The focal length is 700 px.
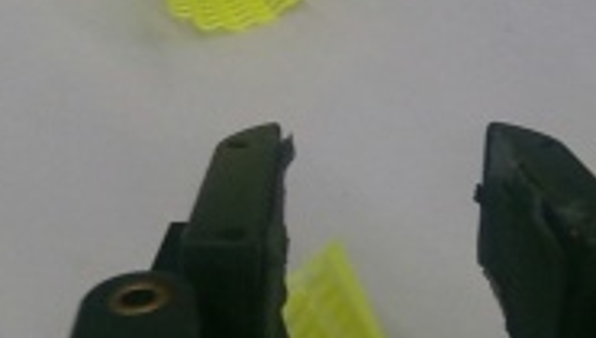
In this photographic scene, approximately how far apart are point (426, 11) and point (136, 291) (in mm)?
200

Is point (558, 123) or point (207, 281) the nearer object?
point (207, 281)

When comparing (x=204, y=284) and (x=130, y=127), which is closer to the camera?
(x=204, y=284)

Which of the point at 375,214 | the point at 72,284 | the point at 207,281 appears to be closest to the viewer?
the point at 207,281

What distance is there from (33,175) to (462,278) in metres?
0.119

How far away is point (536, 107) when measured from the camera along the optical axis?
0.229m

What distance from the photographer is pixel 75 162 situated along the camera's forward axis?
0.636 ft

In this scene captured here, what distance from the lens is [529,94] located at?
9.12 inches

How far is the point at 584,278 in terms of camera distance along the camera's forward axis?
7.3 centimetres

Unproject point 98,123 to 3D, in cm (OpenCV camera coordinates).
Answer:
(-5.7, -1.3, 20.2)

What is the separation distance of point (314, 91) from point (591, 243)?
15.3 centimetres

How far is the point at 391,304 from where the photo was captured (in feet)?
0.598

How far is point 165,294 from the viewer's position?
7.1 centimetres

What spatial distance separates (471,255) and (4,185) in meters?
0.127

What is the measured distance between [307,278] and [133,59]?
0.089 m

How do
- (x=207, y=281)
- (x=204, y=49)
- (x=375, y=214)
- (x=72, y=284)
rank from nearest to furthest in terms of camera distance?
1. (x=207, y=281)
2. (x=72, y=284)
3. (x=375, y=214)
4. (x=204, y=49)

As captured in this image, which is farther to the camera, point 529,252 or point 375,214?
point 375,214

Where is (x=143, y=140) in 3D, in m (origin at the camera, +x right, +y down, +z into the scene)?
(-0.044, -0.008, 0.201)

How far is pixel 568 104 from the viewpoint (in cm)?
23.1

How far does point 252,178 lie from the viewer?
0.089 meters

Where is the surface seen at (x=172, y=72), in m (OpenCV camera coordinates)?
(-0.039, -0.030, 0.217)

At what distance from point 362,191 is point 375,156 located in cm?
1.4

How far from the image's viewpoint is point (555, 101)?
0.231 m
